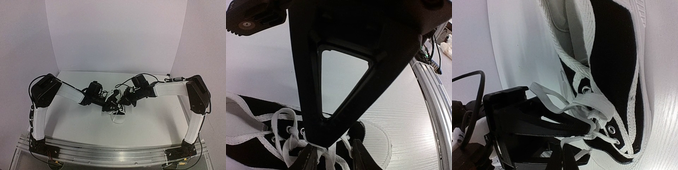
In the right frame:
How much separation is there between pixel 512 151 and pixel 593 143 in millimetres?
96

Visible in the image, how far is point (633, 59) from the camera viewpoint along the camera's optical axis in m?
0.071

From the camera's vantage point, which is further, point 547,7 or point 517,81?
point 517,81

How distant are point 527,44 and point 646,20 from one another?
239 mm

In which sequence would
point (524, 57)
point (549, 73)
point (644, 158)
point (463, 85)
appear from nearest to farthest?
point (644, 158) < point (549, 73) < point (524, 57) < point (463, 85)

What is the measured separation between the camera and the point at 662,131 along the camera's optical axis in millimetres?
110

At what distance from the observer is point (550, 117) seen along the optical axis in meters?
0.137

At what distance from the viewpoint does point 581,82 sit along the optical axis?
0.100 metres

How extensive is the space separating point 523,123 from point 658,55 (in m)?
0.137

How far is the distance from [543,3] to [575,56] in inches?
2.48

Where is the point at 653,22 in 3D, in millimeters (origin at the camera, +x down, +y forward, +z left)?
(-57, 88, -81)

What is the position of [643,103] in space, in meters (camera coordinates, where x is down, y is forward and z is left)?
(0.014, 0.087, -0.062)

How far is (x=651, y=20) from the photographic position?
0.290 ft

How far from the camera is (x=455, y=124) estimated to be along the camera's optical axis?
0.118 metres

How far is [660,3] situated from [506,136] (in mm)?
192

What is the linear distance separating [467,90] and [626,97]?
2.180 ft

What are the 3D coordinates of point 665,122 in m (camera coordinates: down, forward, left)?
(0.041, 0.106, -0.110)

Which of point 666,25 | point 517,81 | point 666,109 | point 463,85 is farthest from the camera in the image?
point 463,85

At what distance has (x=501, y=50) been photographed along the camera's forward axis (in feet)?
1.459

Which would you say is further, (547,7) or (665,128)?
(665,128)

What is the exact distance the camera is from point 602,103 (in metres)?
0.082

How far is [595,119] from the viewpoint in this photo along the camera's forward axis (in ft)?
0.419

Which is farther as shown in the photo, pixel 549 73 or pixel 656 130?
pixel 549 73
